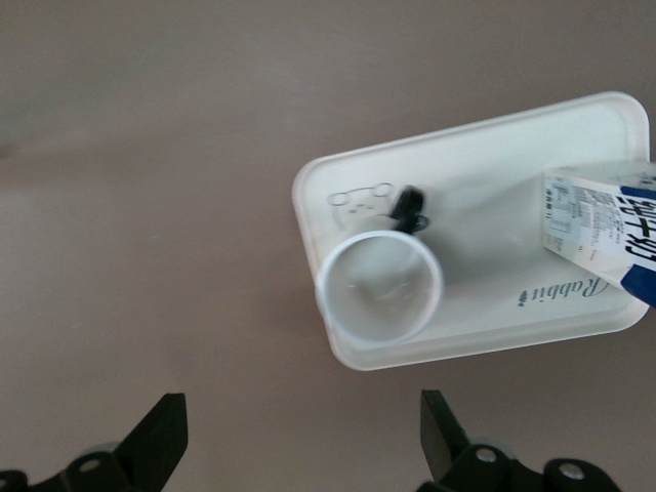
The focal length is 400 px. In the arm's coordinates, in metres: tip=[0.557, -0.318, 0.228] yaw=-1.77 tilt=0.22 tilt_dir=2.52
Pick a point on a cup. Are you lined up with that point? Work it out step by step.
Cup: pixel (378, 285)
Where the gripper would land: (342, 246)
Offset right in the image ≈ 0.036 m
Offset up in the image ≈ -0.041 m
Image right, in the arm's axes = (cos(yaw), sin(yaw)) = (cos(-1.77), sin(-1.77)) = (-0.198, -0.980)
Image up, in the arm's axes = (-sin(yaw), cos(yaw)) = (0.980, -0.198)
Move = offset right × image right + offset up × image up = 0.036 × (-0.198, -0.980) + (-0.041) × (0.980, -0.198) = (-0.047, -0.027) m
Goal = tip + move = (0.557, -0.318) + (-0.047, -0.027) = (0.510, -0.345) m
Length of the move = √((-0.047)² + (-0.027)²) = 0.054 m
Lined up (within 0.02 m)? 0.054 ≥ 0.02, so no
